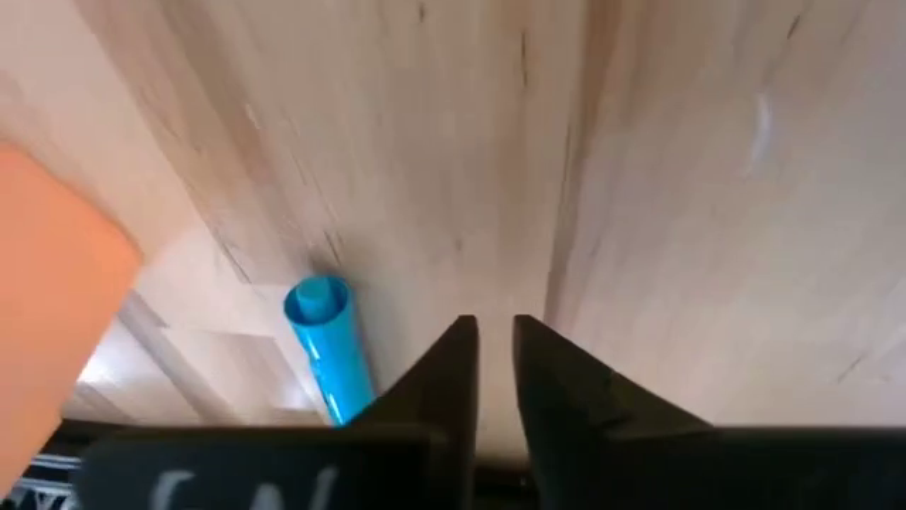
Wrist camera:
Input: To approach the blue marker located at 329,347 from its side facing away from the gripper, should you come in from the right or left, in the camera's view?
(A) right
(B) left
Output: B
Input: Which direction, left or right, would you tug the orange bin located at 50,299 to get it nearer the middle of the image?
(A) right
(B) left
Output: A
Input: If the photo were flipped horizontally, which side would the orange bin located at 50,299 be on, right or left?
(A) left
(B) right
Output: B
